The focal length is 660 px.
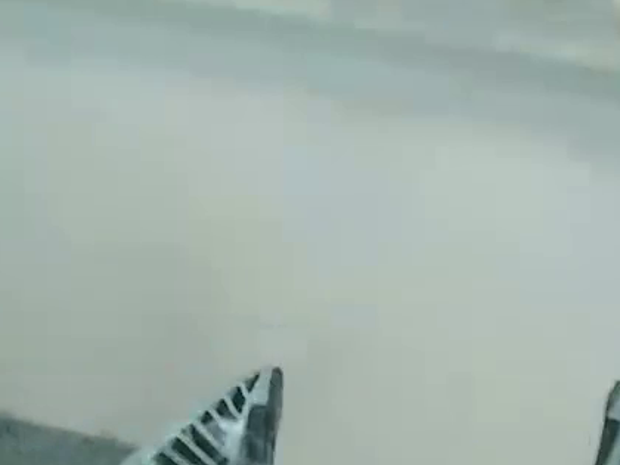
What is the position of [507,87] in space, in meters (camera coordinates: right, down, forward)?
(0.080, -0.059, 0.270)

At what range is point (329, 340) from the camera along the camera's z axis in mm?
331

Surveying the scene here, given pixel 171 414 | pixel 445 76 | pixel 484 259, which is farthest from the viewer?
pixel 171 414

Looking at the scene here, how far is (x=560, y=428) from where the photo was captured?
32.2 centimetres

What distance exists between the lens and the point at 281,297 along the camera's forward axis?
1.076 ft

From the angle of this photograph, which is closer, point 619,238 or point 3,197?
point 619,238

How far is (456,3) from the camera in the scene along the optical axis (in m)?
0.238

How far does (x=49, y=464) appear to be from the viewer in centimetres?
35.9

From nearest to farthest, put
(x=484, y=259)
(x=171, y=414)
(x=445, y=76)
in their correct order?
1. (x=445, y=76)
2. (x=484, y=259)
3. (x=171, y=414)

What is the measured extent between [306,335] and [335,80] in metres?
0.127

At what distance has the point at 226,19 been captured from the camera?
28.2 centimetres

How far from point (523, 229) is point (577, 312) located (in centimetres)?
4.8

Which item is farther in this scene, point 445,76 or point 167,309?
point 167,309

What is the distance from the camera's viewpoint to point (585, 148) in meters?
0.272

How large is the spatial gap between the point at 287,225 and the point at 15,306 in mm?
160

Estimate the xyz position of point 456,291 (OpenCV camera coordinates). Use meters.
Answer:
(0.069, 0.028, 0.308)

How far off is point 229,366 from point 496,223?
0.156 m

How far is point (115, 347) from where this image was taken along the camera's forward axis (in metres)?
0.360

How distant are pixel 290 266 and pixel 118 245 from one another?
8.7 cm

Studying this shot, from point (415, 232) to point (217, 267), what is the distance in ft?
0.325

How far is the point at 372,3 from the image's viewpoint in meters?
0.251

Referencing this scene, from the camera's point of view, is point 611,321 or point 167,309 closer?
point 611,321

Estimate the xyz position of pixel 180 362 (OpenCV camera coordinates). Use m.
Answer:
(-0.068, 0.069, 0.355)
